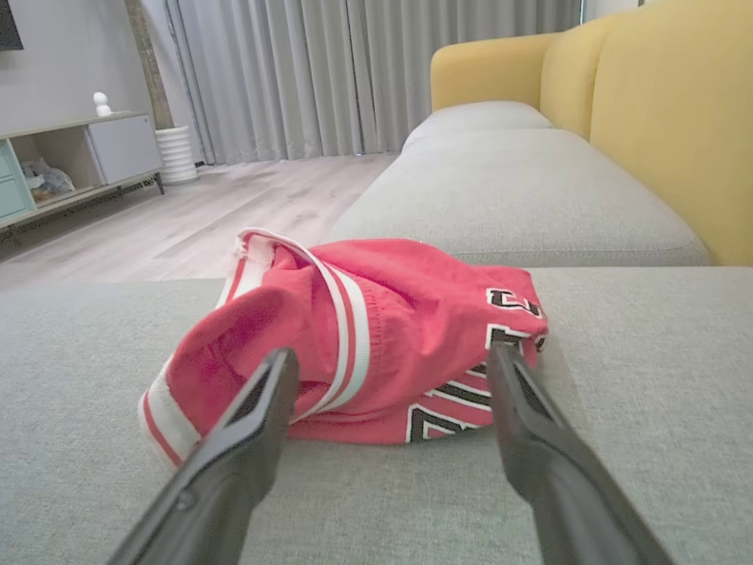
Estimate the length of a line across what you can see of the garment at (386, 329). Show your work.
True size ~ 17.6 cm
Endpoints: (176, 350), (543, 315)
Size in pixels = sqrt((543 - 176)**2 + (350 - 315)**2) = 369 px
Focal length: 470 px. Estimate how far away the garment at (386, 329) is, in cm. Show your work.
Distance = focal length * true size / size in pixels = 470 * 17.6 / 369 = 22.4 cm
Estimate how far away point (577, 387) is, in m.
0.272
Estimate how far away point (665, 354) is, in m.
0.296
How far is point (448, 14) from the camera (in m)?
3.170
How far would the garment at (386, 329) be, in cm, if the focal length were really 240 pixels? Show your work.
Distance = focal length * true size / size in pixels = 240 * 17.6 / 369 = 11.4 cm
